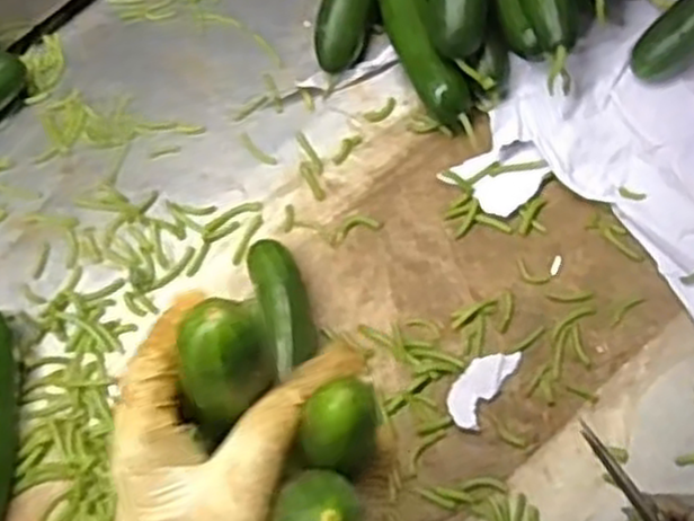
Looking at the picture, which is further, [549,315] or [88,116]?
[88,116]

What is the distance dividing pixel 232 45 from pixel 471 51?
16.8cm

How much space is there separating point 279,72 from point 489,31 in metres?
0.14

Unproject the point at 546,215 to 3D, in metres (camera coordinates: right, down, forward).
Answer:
(0.118, -0.026, 0.498)

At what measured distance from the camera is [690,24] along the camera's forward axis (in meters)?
0.45

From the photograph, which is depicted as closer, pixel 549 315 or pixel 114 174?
pixel 549 315

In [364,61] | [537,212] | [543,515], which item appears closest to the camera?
[543,515]

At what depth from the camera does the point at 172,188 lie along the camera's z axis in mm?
546

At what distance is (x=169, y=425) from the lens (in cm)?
30.9

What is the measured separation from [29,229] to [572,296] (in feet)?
1.06

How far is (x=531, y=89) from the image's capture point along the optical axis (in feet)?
1.69

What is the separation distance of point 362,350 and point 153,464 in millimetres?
201

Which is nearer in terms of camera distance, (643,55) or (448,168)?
(643,55)

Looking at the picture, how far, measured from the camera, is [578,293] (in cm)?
48.2

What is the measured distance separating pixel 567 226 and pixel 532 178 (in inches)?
1.38

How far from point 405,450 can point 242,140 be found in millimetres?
215

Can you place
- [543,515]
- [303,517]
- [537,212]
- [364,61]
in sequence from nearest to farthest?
[303,517], [543,515], [537,212], [364,61]

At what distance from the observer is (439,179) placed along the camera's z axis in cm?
52.0

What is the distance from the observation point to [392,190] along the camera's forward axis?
52.3 cm

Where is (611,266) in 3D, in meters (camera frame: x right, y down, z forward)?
(0.152, 0.004, 0.482)

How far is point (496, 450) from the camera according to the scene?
18.22 inches

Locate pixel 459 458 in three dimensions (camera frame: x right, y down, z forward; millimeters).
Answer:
(61, 103, 465)

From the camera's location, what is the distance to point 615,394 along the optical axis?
0.46 metres
